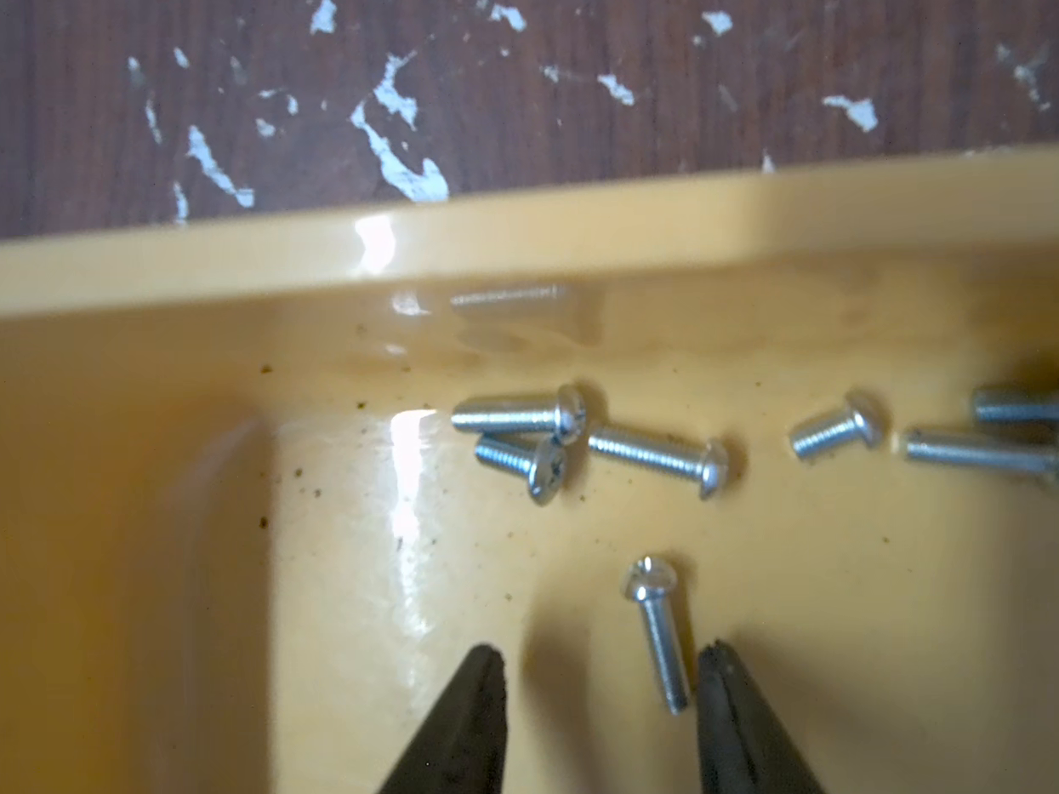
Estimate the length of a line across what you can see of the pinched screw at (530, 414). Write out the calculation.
Actual size ≈ 2.4 cm
Edges: (452, 414), (586, 414)
Size in the image = 586 - 452 = 134 px
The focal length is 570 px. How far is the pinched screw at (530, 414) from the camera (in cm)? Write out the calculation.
Distance from the camera = focal length × actual size / size in the image = 570 × 2.4 / 134 = 10.2 cm
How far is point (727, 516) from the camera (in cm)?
10.0
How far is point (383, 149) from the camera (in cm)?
11.2
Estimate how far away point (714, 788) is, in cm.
8.5
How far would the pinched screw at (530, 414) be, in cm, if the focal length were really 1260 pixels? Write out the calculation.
Distance from the camera = focal length × actual size / size in the image = 1260 × 2.4 / 134 = 22.6 cm
